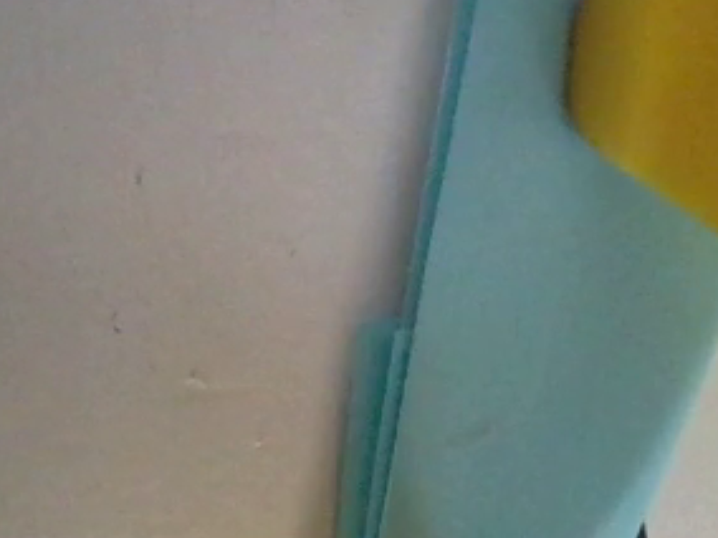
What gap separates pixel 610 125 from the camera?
3.56 inches

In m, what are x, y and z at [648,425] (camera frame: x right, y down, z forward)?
(0.031, 0.017, 0.106)

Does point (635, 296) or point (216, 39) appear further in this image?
point (635, 296)

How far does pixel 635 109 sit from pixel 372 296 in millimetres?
29

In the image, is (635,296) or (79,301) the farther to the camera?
(635,296)

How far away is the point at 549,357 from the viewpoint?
9.9 centimetres

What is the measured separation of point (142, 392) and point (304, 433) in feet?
0.049

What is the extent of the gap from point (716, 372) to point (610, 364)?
0.052 feet

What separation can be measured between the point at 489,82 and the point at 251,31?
0.024 metres

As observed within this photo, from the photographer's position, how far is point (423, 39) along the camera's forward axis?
91 mm

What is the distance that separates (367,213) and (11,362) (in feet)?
0.105

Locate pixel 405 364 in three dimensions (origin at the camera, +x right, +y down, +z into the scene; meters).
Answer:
(0.004, 0.009, 0.092)

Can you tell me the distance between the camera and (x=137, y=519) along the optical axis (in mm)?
82

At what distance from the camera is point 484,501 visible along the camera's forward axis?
0.097m

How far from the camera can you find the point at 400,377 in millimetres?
92

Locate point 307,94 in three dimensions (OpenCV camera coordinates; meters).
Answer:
(-0.004, -0.015, 0.086)

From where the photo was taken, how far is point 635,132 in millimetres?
87

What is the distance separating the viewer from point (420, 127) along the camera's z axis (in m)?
0.091

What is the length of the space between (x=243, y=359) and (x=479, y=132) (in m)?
0.031

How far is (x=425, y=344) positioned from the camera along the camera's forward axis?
0.305 feet
